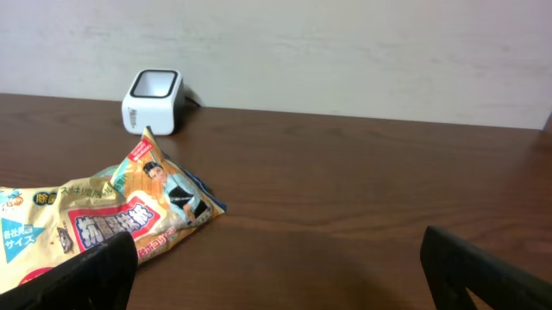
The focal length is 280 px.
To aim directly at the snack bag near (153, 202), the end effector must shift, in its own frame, down.
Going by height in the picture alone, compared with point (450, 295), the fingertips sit higher.
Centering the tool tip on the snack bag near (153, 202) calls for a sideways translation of 12.1 cm to the left.
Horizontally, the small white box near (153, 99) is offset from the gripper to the left.
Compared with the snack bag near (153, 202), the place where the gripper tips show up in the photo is lower.
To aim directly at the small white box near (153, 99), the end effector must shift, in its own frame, down.
